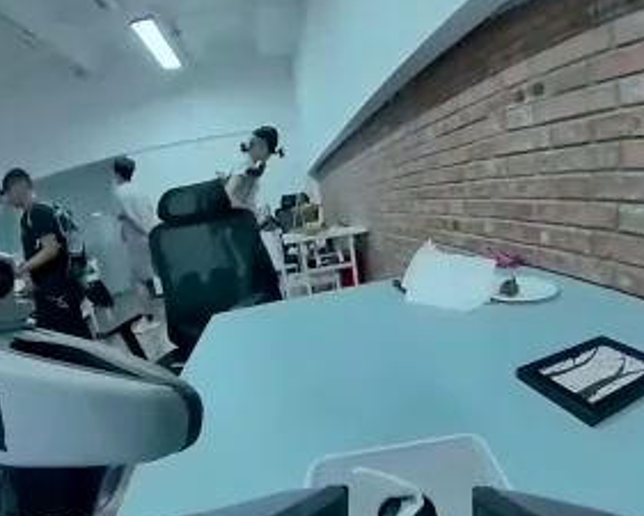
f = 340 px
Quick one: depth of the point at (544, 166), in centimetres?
71.0 cm
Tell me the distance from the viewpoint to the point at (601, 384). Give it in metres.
0.265 m
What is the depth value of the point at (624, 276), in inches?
20.0 in
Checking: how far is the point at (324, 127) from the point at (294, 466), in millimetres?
2911 mm
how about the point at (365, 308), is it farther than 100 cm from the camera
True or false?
false
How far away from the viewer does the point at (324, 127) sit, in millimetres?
2897 mm
